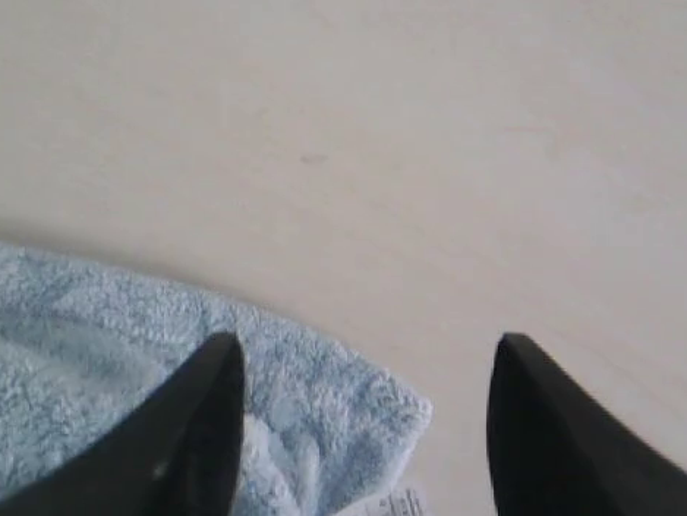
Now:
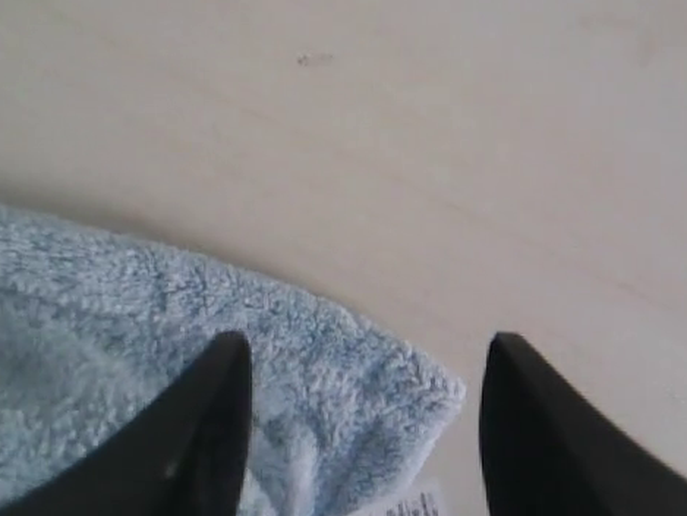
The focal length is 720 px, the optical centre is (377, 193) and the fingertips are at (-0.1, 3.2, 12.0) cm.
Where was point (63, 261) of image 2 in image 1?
[138, 300]
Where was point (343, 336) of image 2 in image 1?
[337, 361]
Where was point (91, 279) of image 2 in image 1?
[156, 313]
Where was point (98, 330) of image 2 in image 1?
[159, 355]
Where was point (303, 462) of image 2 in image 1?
[309, 464]
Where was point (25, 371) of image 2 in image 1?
[112, 373]
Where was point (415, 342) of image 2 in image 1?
[392, 369]
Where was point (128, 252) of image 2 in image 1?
[182, 294]
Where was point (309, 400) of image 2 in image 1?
[312, 414]
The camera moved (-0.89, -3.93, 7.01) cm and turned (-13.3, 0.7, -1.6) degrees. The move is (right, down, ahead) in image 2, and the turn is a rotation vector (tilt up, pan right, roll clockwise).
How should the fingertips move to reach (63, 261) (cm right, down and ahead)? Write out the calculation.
Match in image 1: (138, 300)
Lens distortion: small
Without the rotation = (138, 300) rotated by (13.3, -0.7, 1.6) degrees = (129, 125)
Parallax in y = 125 - 261 = -136 px
Pixels from centre = 125 - 193 = -68 px
Depth = (focal length × move down - pixels from centre × move ahead) / parallax = (720 × (-3.93) - (-68) × 7.01) / (-136) = (-2829.6 - (-476.68)) / (-136) = -2352.92 / (-136) = 17.3 cm
Right of the camera = (x - centre x) × depth / focal length = (63 - 377) × 17.3 / 720 = -7.5 cm
Down from the camera = (y - centre y) × depth / focal length = (261 - 193) × 17.3 / 720 = 1.6 cm
Offset = (right, down, depth) - fingertips = (-7.5, 1.6, 17.3) - (-0.1, 3.2, 12.0) = (-7.4, -1.6, 5.3) cm
Between the fingers? no
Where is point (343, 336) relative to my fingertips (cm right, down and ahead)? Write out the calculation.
Match in image 1: (337, 361)
Lens distortion: small
Without the rotation = (337, 361) rotated by (13.3, -0.7, 1.6) degrees = (327, 190)
Parallax in y = 190 - 336 = -146 px
Pixels from centre = 190 - 193 = -3 px
Depth = (focal length × move down - pixels from centre × move ahead) / parallax = (720 × (-3.93) - (-3) × 7.01) / (-146) = (-2829.6 - (-21.03)) / (-146) = -2808.57 / (-146) = 19.2 cm
Right of the camera = (x - centre x) × depth / focal length = (343 - 377) × 19.2 / 720 = -0.9 cm
Down from the camera = (y - centre y) × depth / focal length = (336 - 193) × 19.2 / 720 = 3.8 cm
Offset = (right, down, depth) - fingertips = (-0.9, 3.8, 19.2) - (-0.1, 3.2, 12.0) = (-0.8, 0.6, 7.2) cm
Between the fingers? no
